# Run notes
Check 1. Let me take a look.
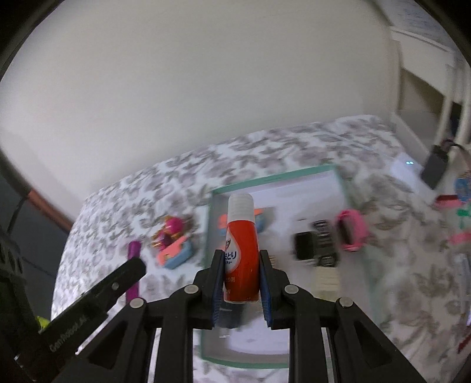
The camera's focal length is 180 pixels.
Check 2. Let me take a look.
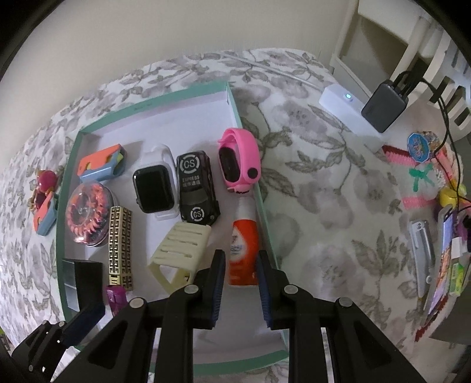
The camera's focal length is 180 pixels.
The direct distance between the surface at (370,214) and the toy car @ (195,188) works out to 8 inches.
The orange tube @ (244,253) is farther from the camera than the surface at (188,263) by 1 inch.
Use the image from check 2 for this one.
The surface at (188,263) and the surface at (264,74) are 12 inches apart.
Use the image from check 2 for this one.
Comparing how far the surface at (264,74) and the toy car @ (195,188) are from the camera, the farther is the surface at (264,74).
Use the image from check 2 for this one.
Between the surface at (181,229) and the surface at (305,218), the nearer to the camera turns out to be the surface at (181,229).
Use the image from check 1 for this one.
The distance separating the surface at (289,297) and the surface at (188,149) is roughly 21 inches.
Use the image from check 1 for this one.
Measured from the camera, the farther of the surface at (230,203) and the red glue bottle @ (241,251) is the surface at (230,203).
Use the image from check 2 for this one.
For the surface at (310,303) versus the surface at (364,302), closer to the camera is the surface at (310,303).
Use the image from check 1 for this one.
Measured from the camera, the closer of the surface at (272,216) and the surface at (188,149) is the surface at (272,216).
